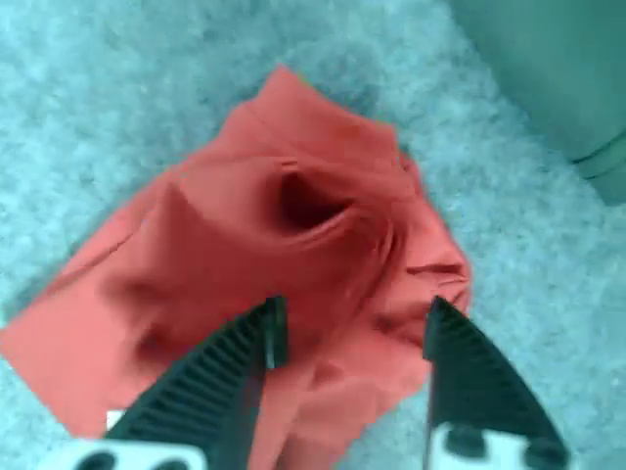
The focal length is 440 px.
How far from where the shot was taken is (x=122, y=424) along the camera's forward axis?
8.2 cm

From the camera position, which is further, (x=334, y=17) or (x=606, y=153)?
(x=334, y=17)

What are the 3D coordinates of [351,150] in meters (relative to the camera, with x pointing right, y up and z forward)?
(0.013, 0.027, 0.138)

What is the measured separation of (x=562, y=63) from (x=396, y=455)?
164 mm

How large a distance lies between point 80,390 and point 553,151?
8.33 inches

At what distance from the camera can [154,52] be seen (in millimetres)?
166

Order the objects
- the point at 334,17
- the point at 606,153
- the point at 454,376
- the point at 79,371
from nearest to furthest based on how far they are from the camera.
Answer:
the point at 454,376, the point at 606,153, the point at 334,17, the point at 79,371

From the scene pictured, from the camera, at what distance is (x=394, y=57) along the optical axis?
16.2 centimetres

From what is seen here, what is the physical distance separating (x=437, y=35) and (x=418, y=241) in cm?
7.5

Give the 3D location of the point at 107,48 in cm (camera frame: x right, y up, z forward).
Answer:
(-7.7, 7.0, 16.6)

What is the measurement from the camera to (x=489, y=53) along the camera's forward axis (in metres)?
0.142

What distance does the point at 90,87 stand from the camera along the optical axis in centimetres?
16.9

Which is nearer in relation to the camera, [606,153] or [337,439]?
[606,153]

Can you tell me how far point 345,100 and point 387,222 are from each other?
0.167 ft

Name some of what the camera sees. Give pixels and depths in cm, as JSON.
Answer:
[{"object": "red shirt", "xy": [292, 226], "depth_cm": 14.7}]

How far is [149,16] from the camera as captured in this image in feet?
0.535

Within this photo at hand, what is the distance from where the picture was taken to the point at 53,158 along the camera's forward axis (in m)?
0.175

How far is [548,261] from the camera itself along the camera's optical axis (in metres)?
0.175
